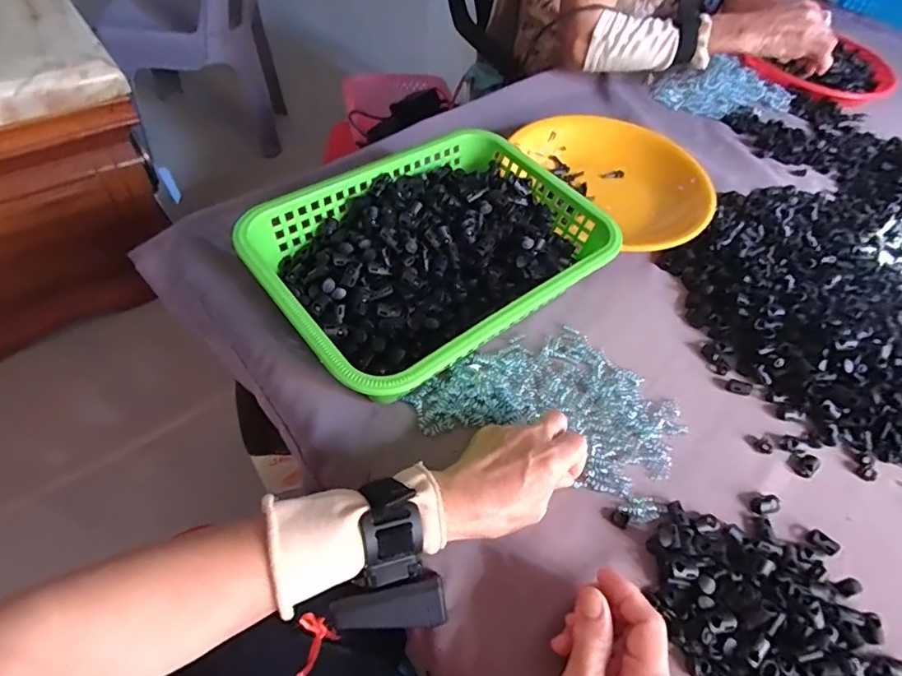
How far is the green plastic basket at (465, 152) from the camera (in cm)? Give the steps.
Edge pixels: (297, 332), (550, 171)
Real size: about 28.0 cm
Apparent size = sqrt((550 - 297)^2 + (332 - 171)^2) = 300 px
Focal length: about 520 px
Distance = focal length * real size / apparent size = 520 * 28.0 / 300 = 48.5 cm
